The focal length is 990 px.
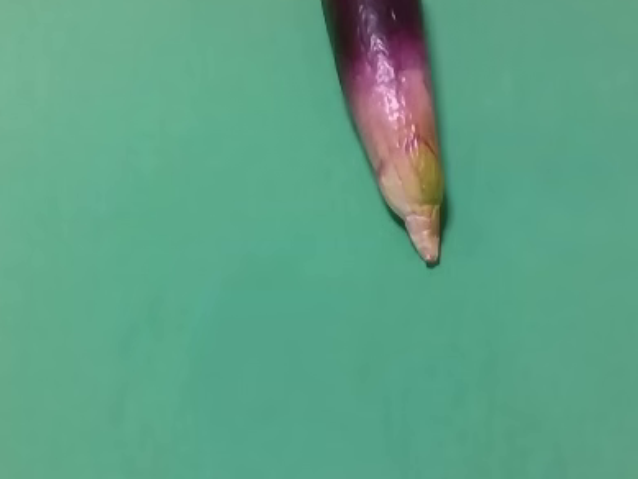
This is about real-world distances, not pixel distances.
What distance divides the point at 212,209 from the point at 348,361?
89 mm

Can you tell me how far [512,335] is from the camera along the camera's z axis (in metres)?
0.397

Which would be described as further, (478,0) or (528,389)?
(478,0)

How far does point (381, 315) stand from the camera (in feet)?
1.302

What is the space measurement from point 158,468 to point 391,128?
0.161m

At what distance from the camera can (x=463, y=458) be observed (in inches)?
14.49

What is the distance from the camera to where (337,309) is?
39.7 centimetres

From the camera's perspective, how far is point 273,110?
0.449m

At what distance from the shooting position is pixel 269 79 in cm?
45.9

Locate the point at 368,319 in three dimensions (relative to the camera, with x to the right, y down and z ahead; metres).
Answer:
(0.020, 0.032, 0.396)

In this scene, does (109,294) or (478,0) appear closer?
(109,294)

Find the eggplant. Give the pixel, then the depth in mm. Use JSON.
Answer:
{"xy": [384, 68], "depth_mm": 413}

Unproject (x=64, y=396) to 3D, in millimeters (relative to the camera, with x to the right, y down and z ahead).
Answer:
(-94, 58, 369)

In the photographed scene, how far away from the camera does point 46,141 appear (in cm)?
42.9

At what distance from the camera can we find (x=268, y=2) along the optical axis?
19.06 inches

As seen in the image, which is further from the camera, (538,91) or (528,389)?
(538,91)

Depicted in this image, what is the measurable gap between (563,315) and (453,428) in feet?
0.231

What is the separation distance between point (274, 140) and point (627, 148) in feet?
0.528
